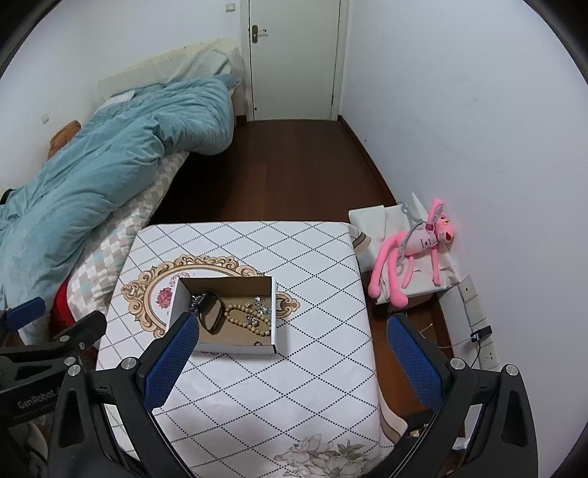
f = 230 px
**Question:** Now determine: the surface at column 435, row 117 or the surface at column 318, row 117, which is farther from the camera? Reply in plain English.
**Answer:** I'd go with the surface at column 318, row 117.

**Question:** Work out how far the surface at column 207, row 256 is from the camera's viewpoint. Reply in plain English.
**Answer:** Close to 48.8 cm.

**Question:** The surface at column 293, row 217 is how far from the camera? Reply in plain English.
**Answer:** Roughly 120.2 cm from the viewpoint.

